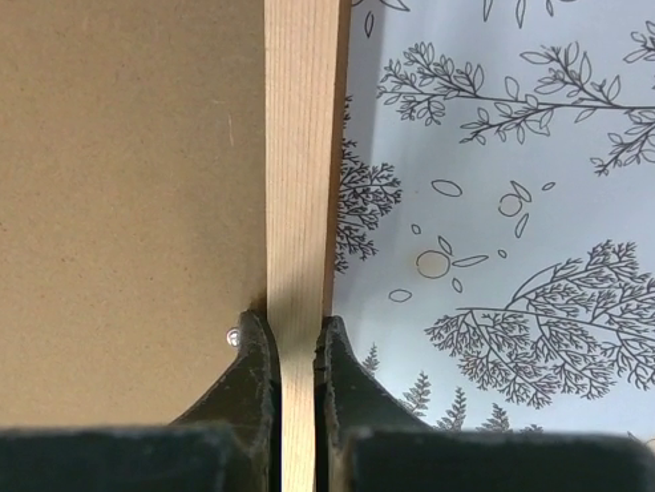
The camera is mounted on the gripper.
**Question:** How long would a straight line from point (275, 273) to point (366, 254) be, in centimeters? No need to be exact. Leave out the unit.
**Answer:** 3

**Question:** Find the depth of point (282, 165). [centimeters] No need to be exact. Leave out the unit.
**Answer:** 13

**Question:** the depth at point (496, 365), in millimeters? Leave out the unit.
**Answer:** 158

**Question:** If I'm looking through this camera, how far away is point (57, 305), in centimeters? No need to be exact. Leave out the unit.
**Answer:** 16

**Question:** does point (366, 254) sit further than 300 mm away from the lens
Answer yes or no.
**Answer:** no

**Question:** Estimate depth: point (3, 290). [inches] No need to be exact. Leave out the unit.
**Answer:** 6

